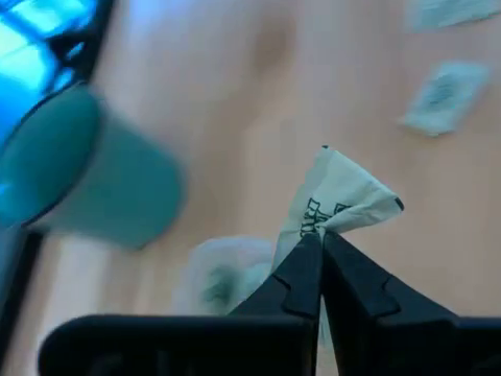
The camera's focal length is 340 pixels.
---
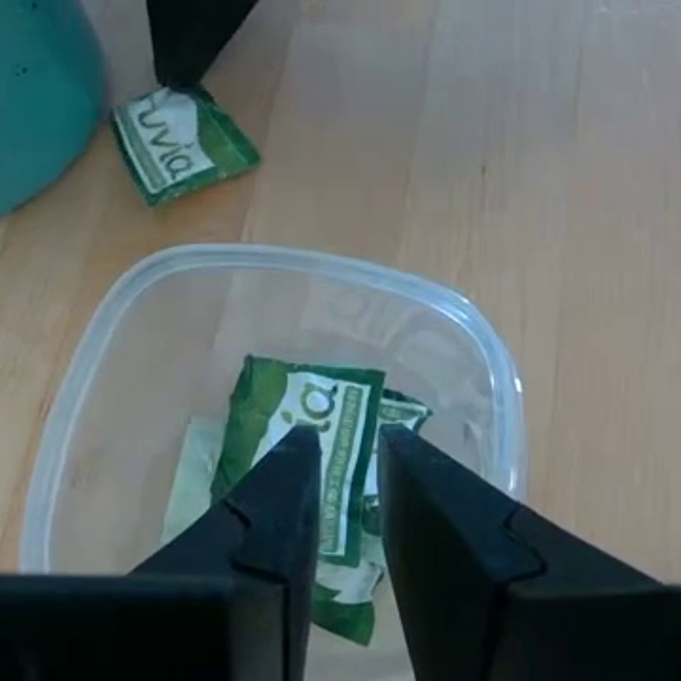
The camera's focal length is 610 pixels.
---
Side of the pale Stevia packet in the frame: left.
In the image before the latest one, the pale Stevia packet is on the right.
